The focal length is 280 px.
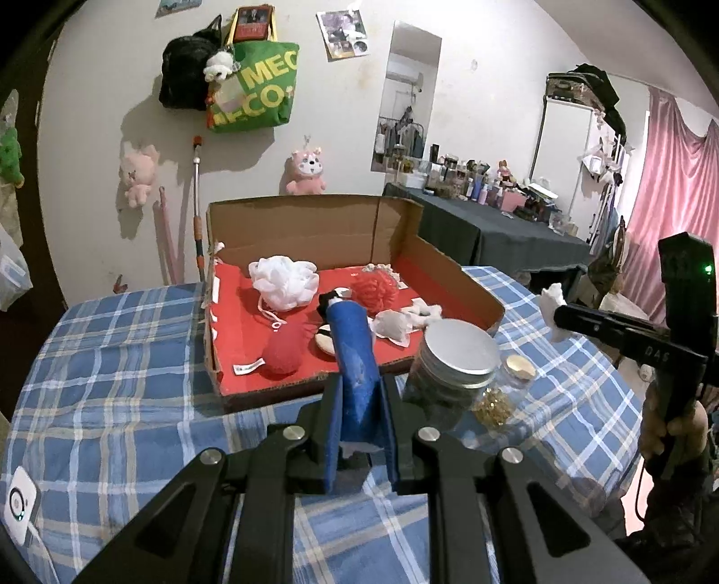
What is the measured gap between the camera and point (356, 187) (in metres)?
1.264

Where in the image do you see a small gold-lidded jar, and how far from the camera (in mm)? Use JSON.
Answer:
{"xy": [519, 369], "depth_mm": 233}

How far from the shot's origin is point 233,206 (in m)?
0.358

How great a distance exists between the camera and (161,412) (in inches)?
8.37

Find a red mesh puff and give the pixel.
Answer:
(375, 290)

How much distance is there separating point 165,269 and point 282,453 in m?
1.389

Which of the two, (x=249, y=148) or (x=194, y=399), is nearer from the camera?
(x=194, y=399)

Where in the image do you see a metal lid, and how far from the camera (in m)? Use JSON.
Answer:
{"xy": [458, 360], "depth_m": 0.163}

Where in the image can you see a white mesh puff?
[284,281]

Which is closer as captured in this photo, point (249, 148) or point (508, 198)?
point (249, 148)

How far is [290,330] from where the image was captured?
12.07 inches

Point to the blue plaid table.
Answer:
[113, 381]

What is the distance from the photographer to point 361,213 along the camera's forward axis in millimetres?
456

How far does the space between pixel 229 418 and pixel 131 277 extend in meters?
1.314

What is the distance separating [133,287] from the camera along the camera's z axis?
1.043 meters

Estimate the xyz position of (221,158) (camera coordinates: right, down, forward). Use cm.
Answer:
(-58.9, -65.1, 92.9)

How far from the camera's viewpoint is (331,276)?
1.564 feet

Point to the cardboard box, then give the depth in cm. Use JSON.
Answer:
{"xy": [314, 225], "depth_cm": 43.5}

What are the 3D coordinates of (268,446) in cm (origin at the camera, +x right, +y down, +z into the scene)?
(-2.7, 3.9, 7.0)

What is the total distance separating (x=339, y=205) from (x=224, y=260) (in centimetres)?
20.7

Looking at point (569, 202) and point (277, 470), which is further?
point (569, 202)

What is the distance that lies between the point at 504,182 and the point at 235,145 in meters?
1.510

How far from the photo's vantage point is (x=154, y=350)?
0.901 ft
